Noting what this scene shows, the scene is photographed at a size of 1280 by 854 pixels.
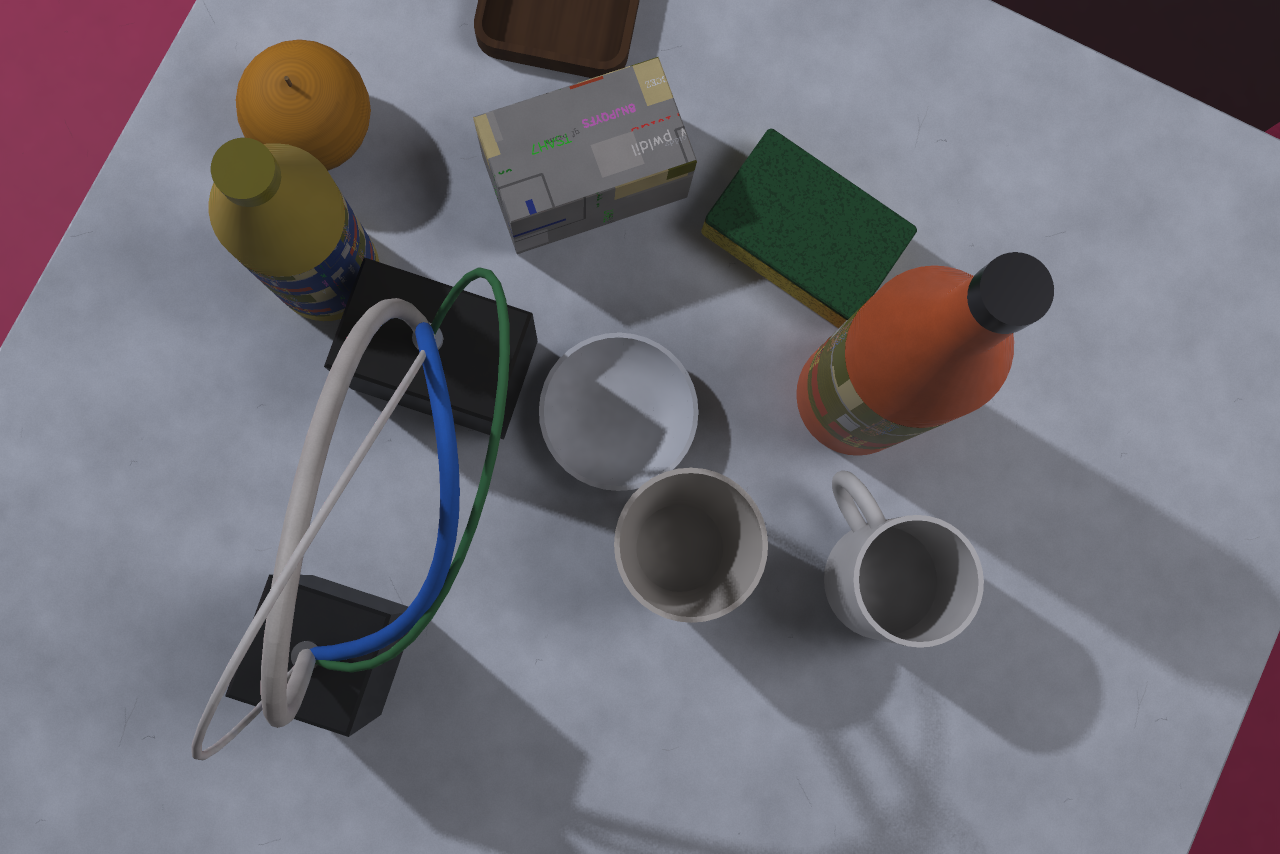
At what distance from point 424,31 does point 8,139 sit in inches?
39.45

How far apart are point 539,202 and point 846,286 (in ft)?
0.637

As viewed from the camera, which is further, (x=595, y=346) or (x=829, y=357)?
(x=595, y=346)

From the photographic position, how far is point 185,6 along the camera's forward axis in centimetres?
161.4

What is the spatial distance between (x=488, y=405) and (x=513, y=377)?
29mm

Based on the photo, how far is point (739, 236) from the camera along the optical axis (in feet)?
2.567

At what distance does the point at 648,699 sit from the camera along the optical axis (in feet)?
2.558

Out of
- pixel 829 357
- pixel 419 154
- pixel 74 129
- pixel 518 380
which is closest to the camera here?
pixel 829 357

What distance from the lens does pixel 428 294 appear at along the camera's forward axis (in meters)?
0.712

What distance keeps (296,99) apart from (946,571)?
0.473 metres

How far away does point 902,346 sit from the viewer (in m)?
0.593

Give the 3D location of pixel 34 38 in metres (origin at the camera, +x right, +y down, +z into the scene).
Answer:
(-0.757, -0.486, 1.601)

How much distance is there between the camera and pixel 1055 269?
0.823 meters

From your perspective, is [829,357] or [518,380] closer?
[829,357]

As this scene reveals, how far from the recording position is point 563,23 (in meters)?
0.824

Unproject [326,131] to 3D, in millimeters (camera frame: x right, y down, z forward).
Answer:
(-184, -173, 749)

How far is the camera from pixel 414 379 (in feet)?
2.315
